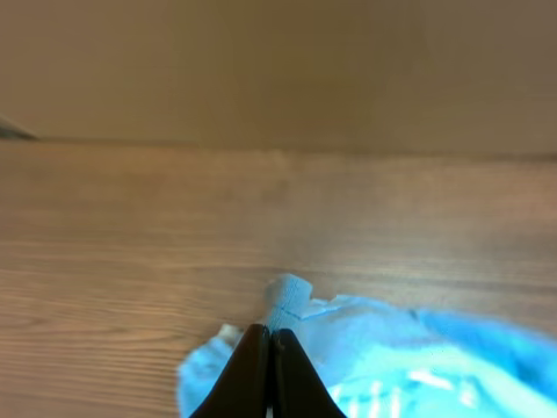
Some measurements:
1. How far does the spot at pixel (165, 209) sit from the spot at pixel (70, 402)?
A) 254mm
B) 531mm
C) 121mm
A
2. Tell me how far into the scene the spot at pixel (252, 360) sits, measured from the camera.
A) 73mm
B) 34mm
A
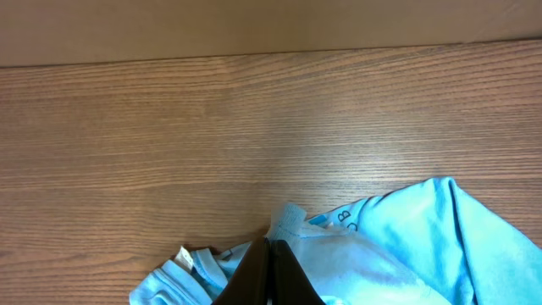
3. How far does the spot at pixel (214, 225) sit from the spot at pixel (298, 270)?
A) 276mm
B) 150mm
A
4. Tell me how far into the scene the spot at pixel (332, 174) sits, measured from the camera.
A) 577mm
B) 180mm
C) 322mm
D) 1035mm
C
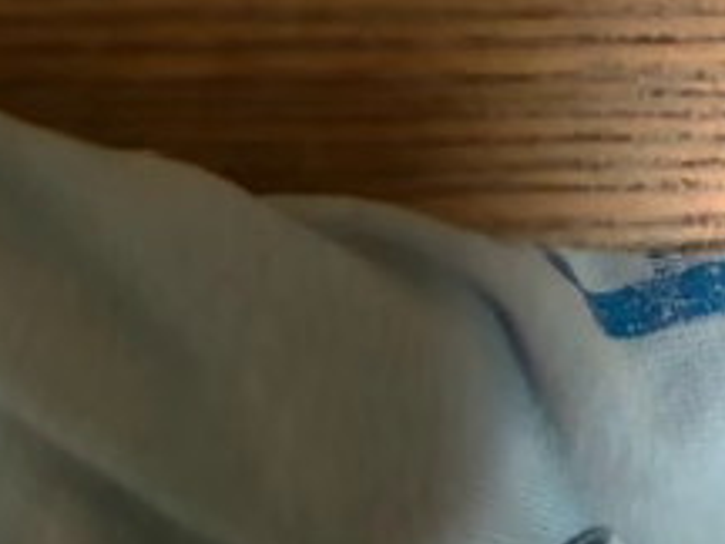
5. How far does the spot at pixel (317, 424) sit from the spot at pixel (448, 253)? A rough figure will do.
20mm
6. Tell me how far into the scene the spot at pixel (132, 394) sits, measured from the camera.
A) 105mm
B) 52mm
A
